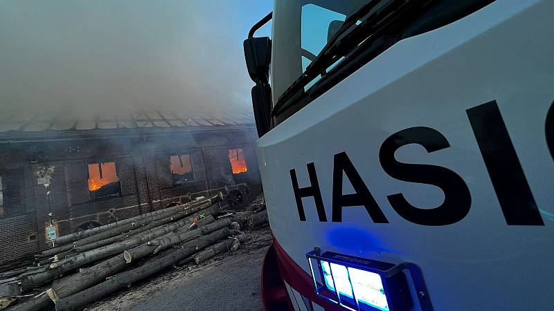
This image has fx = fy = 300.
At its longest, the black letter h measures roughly 0.23m.
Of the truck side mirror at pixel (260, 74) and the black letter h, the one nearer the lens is the black letter h.
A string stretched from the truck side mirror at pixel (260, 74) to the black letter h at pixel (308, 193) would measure 1.21m.
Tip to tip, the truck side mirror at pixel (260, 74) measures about 0.81m.
